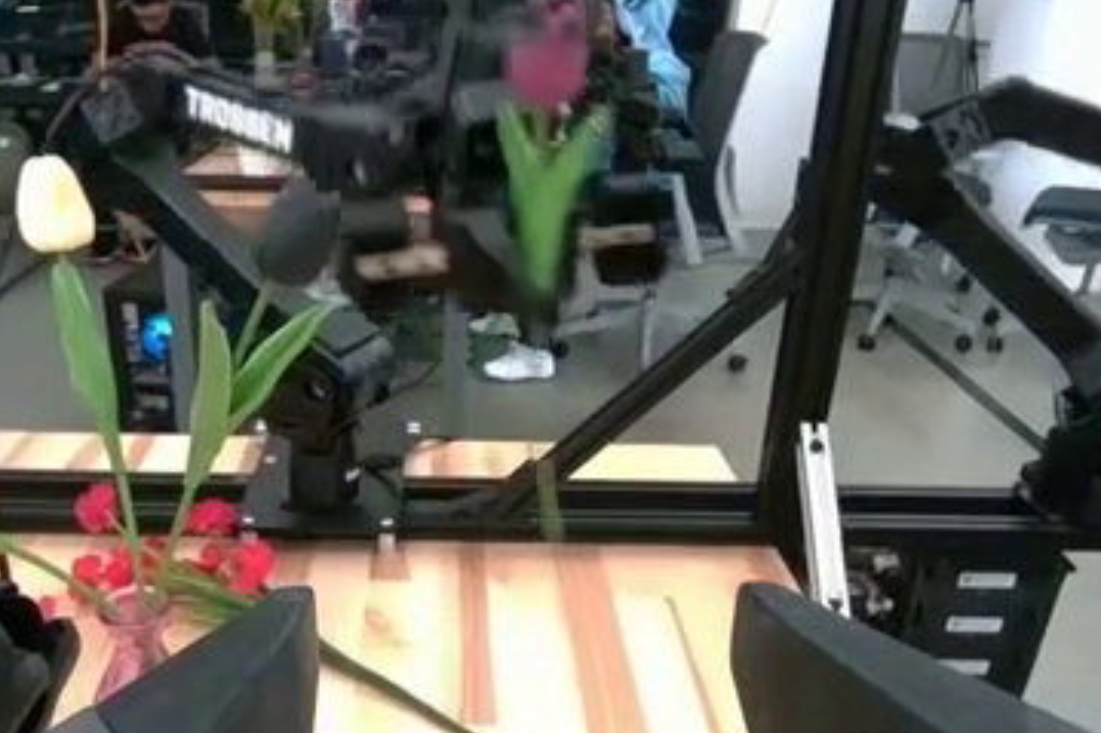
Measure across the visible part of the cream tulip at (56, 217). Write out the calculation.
Real size ≈ 4.5 cm
Edges: (56, 157), (56, 253)
Size in the image = 253 − 157 = 96 px
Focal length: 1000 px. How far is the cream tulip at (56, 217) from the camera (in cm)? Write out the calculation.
Distance from the camera = focal length × real size ÷ size in the image = 1000 × 4.5 ÷ 96 = 46.9 cm
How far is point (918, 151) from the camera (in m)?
0.732
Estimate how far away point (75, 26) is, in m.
4.245
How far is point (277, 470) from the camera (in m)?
0.838
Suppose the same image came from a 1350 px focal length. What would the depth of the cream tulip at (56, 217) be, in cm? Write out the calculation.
Distance from the camera = focal length × real size ÷ size in the image = 1350 × 4.5 ÷ 96 = 63.3 cm
